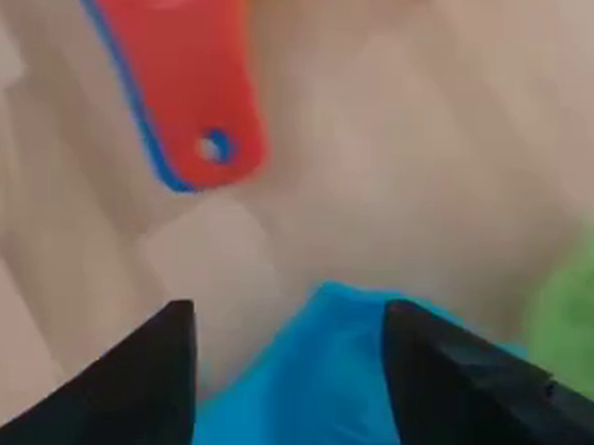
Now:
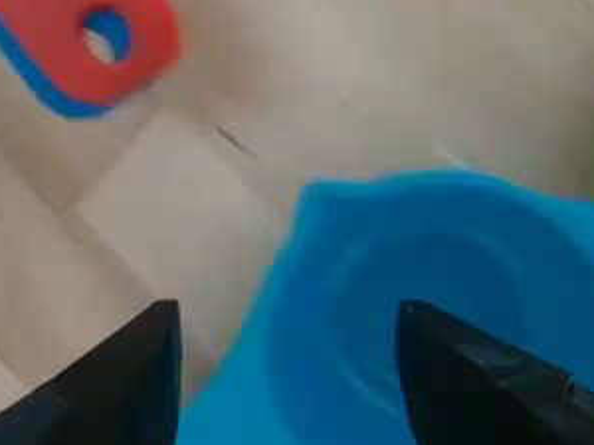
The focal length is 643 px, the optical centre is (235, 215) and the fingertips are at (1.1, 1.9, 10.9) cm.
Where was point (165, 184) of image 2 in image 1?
[210, 243]
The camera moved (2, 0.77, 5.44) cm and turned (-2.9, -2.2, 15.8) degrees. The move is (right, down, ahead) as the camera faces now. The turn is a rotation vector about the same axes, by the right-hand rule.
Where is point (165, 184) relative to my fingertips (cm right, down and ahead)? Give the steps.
In image 1: (210, 243)
Lens distortion: small
Without the rotation = (210, 243) rotated by (2.9, 2.2, -15.8) degrees = (239, 213)
Shift in x = 239 - 165 = 74 px
Pixels from centre = 239 - 235 = 4 px
Depth = (focal length · move right - pixels from centre · move ahead) / shift = (643 · 2 - 4 · 5.44) / 74 = (1286 - 21.76) / 74 = 1264.24 / 74 = 17.1 cm
Right of the camera = (x - centre x) · depth / focal length = (165 - 235) · 17.1 / 643 = -1.9 cm
Down from the camera = (y - centre y) · depth / focal length = (184 - 215) · 17.1 / 643 = -0.8 cm
From the fingertips = (right, down, depth) - fingertips = (-1.9, -0.8, 17.1) - (1.1, 1.9, 10.9) = (-3.0, -2.7, 6.2) cm
Between the fingers? no
